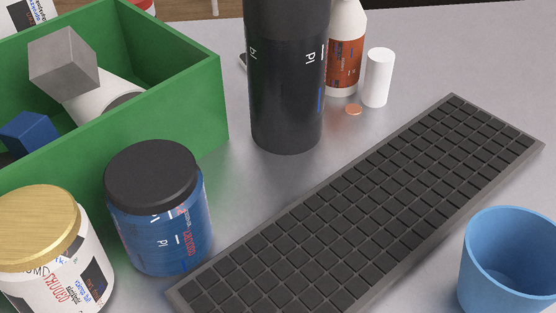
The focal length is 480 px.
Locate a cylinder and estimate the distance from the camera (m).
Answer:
(377, 77), 0.594 m

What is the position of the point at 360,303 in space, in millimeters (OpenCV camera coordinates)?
(72, 128, 422)

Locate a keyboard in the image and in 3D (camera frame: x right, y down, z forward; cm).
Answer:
(365,219), at (8.8, 6.3, 48.2)

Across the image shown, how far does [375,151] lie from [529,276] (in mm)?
200

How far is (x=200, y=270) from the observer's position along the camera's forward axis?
0.447m

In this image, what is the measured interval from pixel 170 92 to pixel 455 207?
1.013 ft

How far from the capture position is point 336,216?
1.601 ft

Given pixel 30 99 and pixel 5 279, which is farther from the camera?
pixel 30 99

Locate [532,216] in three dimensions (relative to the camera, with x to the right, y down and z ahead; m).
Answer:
(0.215, 0.051, 0.408)

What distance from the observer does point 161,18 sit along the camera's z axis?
2356mm

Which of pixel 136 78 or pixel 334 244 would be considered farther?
pixel 136 78

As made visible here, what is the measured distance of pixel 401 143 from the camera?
1.826 feet

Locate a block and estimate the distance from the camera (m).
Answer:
(62, 64), 0.479 m

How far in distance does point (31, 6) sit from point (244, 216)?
13.92 inches

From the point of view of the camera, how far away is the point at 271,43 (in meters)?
0.464

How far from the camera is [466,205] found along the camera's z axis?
497 mm

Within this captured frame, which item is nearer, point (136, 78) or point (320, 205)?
point (320, 205)

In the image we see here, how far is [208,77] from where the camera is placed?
0.508m

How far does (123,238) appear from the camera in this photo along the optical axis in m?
0.424

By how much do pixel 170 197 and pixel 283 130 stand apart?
0.621 feet

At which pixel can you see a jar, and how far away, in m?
[51,253], 0.356 m
